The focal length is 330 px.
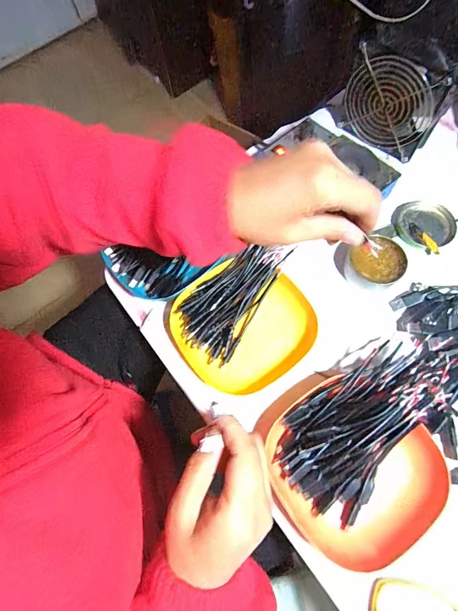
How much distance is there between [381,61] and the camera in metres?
0.38

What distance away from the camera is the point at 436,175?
0.49m

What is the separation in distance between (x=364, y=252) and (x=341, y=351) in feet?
0.40

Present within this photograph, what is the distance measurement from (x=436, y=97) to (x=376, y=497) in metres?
0.43

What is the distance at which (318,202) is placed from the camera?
0.684ft

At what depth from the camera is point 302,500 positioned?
1.002 feet

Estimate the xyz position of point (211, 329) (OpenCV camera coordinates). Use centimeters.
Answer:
(-1.9, 2.5, 35.2)

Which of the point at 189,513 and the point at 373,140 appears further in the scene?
the point at 373,140

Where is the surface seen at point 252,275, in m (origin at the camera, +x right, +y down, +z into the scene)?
(0.026, -0.034, 0.365)

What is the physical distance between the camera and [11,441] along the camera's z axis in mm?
210

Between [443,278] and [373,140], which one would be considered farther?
[373,140]

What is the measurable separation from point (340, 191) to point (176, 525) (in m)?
0.25

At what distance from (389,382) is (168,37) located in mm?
1084

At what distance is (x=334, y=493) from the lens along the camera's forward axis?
30.0cm

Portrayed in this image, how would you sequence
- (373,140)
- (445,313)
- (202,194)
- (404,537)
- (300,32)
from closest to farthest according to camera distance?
(202,194) < (404,537) < (445,313) < (373,140) < (300,32)

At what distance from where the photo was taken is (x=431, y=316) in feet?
1.17

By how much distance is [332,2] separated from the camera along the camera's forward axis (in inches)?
22.55

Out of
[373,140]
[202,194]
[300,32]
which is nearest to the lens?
[202,194]

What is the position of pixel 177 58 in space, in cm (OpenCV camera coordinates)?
(-15.4, -74.0, 96.3)

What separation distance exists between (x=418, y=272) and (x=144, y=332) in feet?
1.07

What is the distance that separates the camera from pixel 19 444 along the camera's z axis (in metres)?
0.21

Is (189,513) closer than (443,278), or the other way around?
(189,513)

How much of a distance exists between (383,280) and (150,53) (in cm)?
100.4
